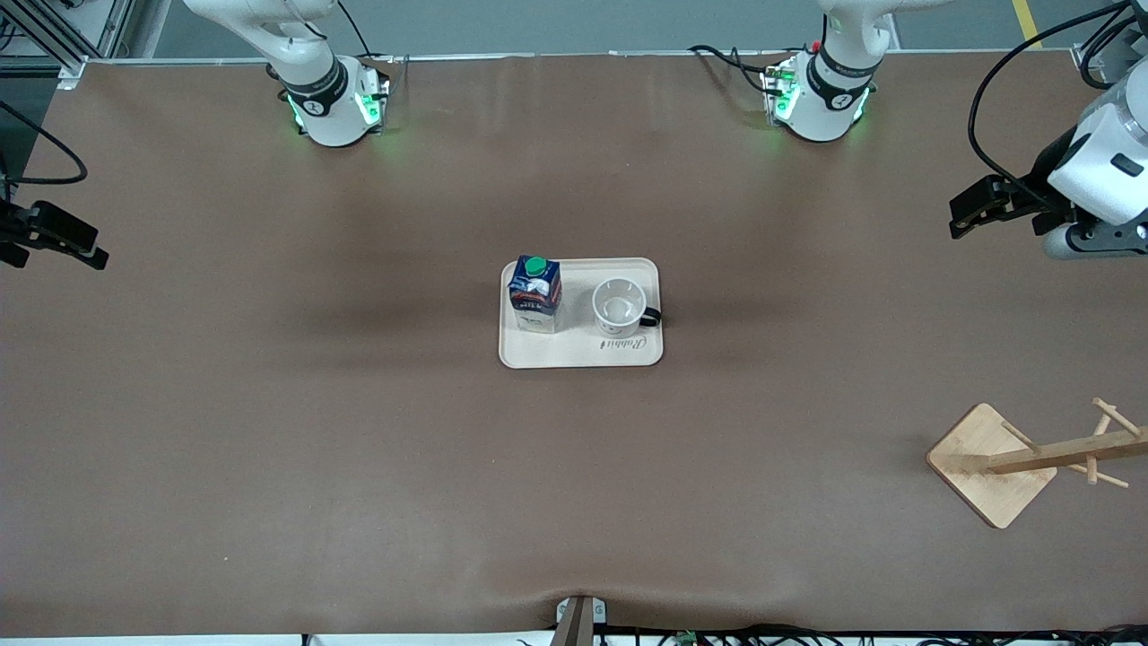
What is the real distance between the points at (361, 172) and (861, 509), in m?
1.17
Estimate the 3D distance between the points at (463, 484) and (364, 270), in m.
0.47
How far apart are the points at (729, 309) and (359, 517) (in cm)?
76.8
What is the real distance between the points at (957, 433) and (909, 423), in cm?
7.8
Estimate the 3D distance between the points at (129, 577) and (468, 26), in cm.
222.6
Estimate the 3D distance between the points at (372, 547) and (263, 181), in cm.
79.2
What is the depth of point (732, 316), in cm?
113.0
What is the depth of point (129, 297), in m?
1.17
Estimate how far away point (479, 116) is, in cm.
130.1
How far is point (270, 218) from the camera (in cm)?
122.8
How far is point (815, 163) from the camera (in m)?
1.25
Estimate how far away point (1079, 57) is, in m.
1.35
